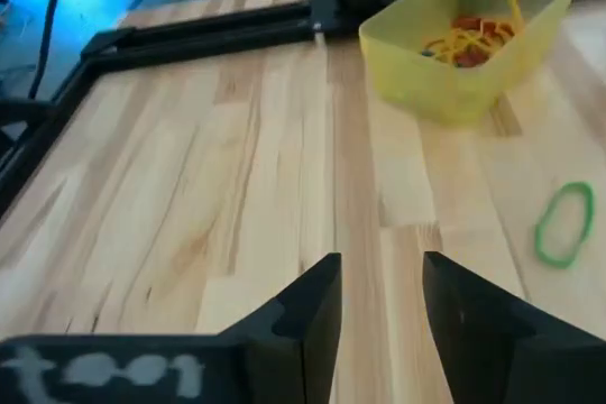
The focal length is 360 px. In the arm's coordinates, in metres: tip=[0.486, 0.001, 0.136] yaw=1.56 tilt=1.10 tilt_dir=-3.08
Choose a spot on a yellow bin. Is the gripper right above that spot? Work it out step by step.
Yellow bin: pixel (448, 93)
Where the gripper would land: (405, 395)
Error right in the picture: about 0.059 m
Error up in the picture: about 0.210 m
Picture right, in the arm's axes = (cos(yaw), sin(yaw)) = (cos(1.56), sin(1.56)) = (0.011, 1.000)
Picture up, in the arm's axes = (-sin(yaw), cos(yaw)) = (-1.000, 0.011)
Move = error right * picture right + error up * picture up = 0.059 * (0.011, 1.000) + 0.210 * (-1.000, 0.011) = (-0.209, 0.061) m
New position = tip + move = (0.486, 0.001) + (-0.209, 0.061) = (0.277, 0.062) m
Length of the move = sqrt((-0.209)^2 + 0.061^2) = 0.218 m
Lined up (within 0.02 m)? 0.218 >= 0.02, so no
